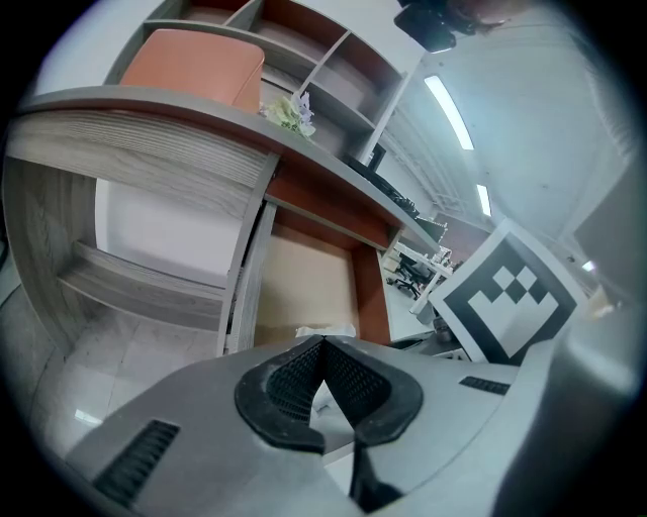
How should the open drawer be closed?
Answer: Push its front panel inward gently and evenly, keeping the gripper's fingers clear of the gap.
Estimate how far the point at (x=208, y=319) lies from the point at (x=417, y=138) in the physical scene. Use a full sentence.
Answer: The 3D distance between the point at (x=417, y=138) and the point at (x=208, y=319) comes to 377.0 cm.
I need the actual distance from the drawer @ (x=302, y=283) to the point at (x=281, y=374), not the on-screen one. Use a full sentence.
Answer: The direct distance between the drawer @ (x=302, y=283) and the point at (x=281, y=374) works out to 14.5 cm.
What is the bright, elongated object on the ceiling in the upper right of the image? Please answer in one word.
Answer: Light
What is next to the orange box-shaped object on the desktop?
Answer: Pale flowers with green leaves
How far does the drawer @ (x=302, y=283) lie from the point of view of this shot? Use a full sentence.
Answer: The drawer @ (x=302, y=283) is at a depth of 20.6 cm.
